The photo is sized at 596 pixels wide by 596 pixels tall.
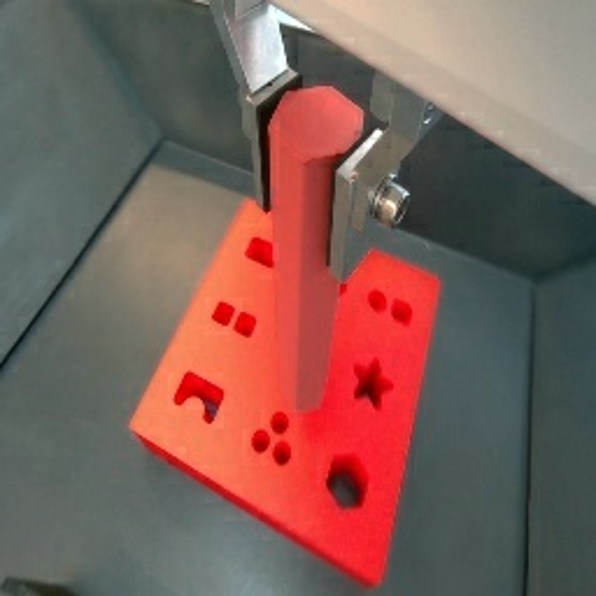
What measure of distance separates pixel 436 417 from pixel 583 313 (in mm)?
168

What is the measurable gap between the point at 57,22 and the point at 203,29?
8.03 inches

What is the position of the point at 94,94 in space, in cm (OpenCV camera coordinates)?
(-26.8, -20.8, 48.9)

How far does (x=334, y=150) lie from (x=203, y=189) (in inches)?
16.53

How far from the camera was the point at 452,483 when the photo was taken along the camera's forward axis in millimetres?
345

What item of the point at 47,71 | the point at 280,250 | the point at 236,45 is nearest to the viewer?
the point at 236,45

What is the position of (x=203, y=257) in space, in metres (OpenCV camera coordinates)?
(-0.110, -0.038, 0.457)

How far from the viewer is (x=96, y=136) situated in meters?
0.484

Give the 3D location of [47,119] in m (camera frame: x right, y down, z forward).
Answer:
(-0.303, -0.166, 0.447)

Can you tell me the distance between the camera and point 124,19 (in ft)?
1.531

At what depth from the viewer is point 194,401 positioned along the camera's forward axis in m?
0.327

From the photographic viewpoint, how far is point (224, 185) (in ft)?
1.676

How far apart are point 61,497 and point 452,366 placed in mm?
406

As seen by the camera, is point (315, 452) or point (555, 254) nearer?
point (315, 452)

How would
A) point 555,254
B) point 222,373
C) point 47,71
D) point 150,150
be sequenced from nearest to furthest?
point 222,373
point 555,254
point 47,71
point 150,150

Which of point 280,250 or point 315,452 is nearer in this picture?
point 280,250

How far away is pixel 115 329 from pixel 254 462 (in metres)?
0.217

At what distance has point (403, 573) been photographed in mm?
313

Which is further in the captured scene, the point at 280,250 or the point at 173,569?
the point at 173,569

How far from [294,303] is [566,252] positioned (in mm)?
388

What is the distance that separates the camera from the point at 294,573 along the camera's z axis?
31.3cm

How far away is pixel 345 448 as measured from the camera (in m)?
0.310

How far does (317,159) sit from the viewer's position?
0.116m
